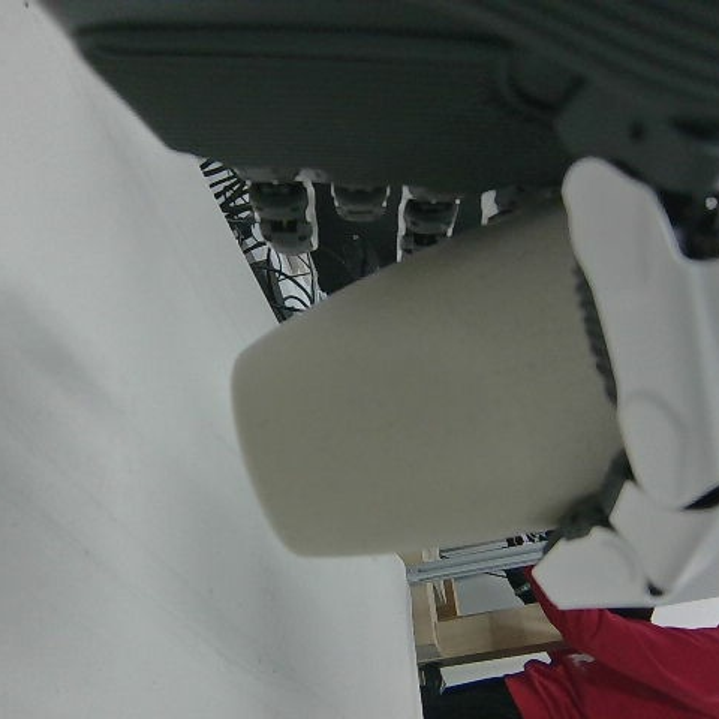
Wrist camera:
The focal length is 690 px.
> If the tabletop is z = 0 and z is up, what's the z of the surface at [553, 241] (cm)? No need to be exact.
It's 21 cm up.
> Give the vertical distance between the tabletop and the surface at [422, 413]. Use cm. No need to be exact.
Its height is 19 cm.
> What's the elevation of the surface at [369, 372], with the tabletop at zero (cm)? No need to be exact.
Its height is 18 cm.
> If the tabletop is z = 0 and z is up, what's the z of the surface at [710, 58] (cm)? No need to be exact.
Its height is 22 cm.
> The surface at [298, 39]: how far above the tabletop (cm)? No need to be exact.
Its height is 18 cm.
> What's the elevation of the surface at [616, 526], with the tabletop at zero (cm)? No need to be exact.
Its height is 21 cm.
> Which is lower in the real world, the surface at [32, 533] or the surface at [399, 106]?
It's the surface at [32, 533].
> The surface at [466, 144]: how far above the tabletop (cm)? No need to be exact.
It's 20 cm up.
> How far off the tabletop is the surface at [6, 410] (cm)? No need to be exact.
It's 0 cm up.
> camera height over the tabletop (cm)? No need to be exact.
The camera is at 19 cm.
